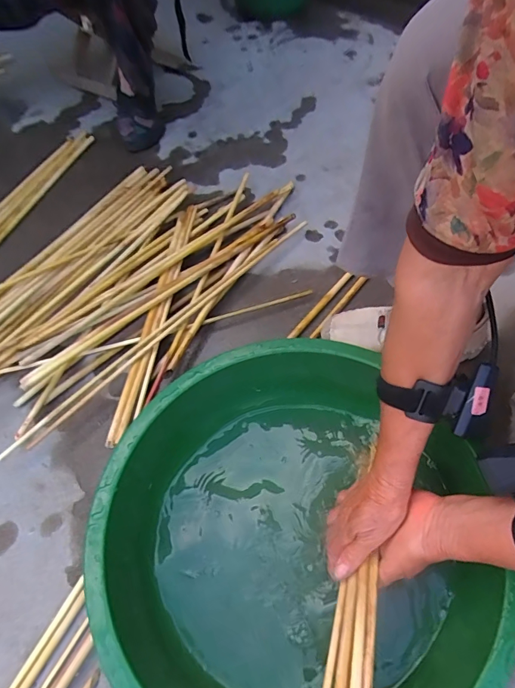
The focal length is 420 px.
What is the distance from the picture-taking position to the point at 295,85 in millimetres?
1019

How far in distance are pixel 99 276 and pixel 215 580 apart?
0.513 meters

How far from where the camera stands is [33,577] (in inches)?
19.54

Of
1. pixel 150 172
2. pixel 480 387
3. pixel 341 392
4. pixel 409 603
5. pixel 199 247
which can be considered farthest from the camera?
pixel 150 172

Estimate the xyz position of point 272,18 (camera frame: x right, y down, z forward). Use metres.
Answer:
(0.044, -0.835, 1.154)

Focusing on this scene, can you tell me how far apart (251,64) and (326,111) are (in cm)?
25.6

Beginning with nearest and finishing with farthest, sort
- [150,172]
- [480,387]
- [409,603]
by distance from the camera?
[480,387]
[409,603]
[150,172]

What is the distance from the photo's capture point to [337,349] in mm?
490

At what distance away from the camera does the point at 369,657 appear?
0.333 metres

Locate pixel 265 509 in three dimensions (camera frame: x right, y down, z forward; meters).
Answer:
(0.011, 0.196, 0.470)

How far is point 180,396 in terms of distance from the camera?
0.478 meters

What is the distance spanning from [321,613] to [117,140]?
0.993 meters

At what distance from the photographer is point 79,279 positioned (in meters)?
0.722

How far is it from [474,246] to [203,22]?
121.2 cm

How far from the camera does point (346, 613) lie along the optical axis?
0.369m

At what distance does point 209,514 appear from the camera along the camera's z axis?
476 mm

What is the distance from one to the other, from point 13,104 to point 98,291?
703 millimetres

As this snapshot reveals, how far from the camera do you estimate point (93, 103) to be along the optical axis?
103.2 centimetres

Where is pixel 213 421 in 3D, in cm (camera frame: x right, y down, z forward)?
(-5.4, 10.3, 52.7)

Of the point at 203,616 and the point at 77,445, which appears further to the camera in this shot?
the point at 77,445

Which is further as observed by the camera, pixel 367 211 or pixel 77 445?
pixel 77 445

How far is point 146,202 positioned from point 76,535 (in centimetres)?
59.5

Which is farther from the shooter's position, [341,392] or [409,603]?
[341,392]
